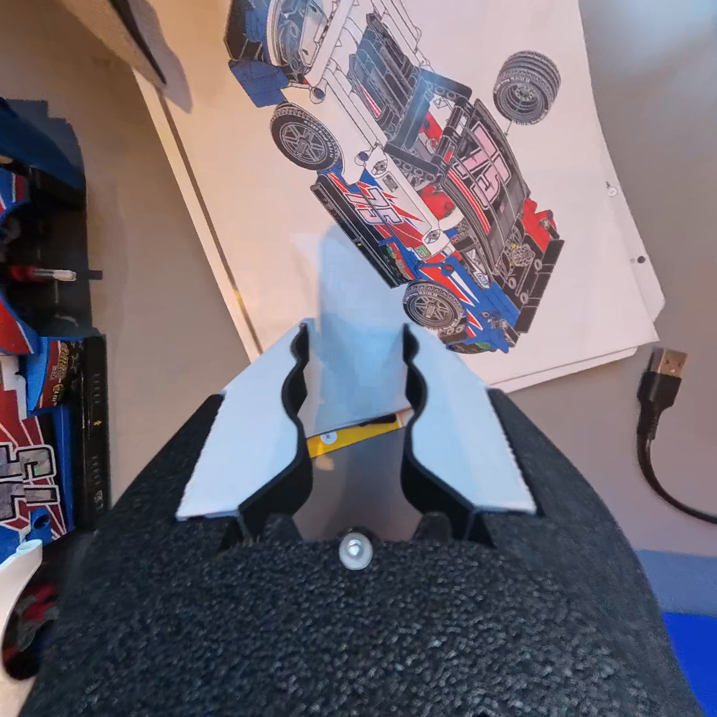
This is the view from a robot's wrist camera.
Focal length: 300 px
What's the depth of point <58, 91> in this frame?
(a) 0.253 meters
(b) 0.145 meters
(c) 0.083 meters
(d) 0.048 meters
b
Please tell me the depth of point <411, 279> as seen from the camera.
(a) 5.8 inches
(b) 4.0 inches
a
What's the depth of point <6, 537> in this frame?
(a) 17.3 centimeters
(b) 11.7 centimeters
b
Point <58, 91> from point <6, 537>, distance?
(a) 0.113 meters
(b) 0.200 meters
b
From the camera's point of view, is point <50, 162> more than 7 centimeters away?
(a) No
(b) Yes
b
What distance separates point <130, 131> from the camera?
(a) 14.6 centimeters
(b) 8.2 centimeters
a
